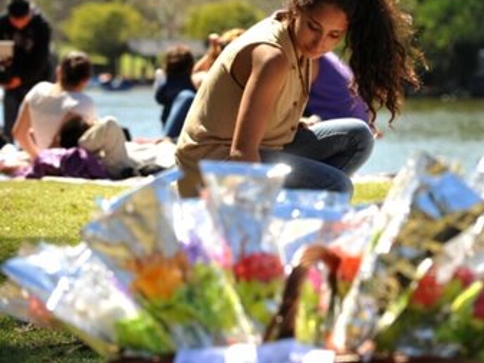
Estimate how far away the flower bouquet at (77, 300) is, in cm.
444.5
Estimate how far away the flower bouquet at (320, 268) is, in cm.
469.1
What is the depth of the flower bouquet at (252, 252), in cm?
443.8
